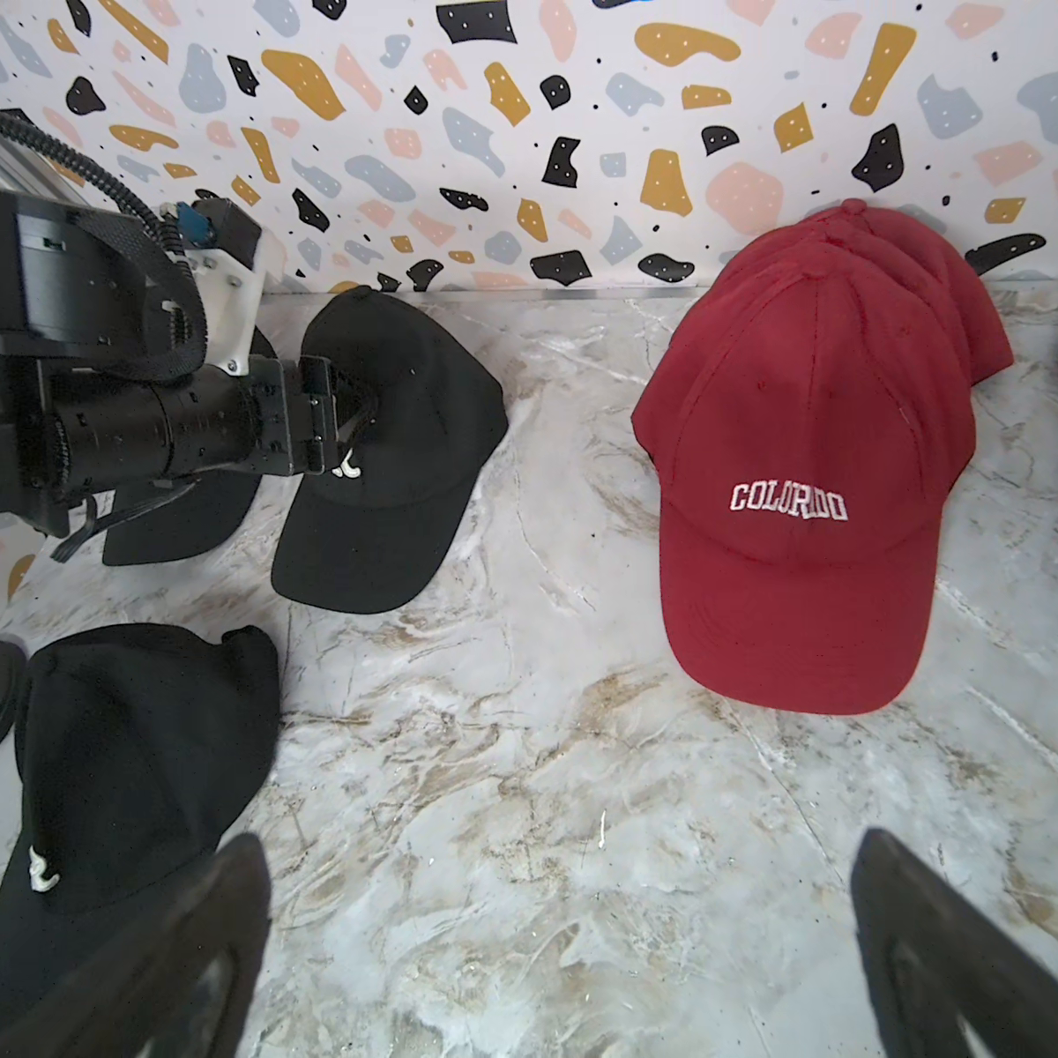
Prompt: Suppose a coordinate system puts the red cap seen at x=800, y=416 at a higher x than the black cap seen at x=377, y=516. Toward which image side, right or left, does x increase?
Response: right

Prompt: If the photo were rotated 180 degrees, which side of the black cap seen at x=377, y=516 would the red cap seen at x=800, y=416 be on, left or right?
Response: left

